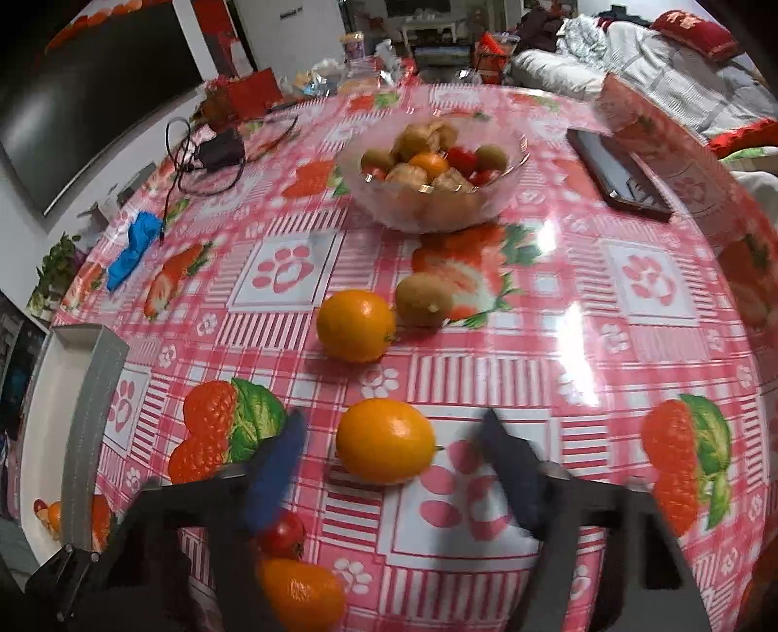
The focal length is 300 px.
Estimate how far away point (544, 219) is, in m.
0.180
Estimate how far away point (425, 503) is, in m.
0.108
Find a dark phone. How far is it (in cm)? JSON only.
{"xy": [625, 187], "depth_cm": 18.0}
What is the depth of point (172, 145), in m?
1.547
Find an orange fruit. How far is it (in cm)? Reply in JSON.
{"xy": [384, 442], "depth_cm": 9.7}
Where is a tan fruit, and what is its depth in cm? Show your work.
Position in the image: (422, 297)
Edges: (394, 297), (452, 301)
Size in the image = sqrt((452 - 394)^2 + (301 - 297)^2) = 58 px
Actual size ≈ 2.7 cm
Distance = focal length * actual size / size in the image = 300 * 2.7 / 58 = 14.0 cm
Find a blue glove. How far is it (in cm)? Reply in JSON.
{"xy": [147, 227], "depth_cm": 26.0}
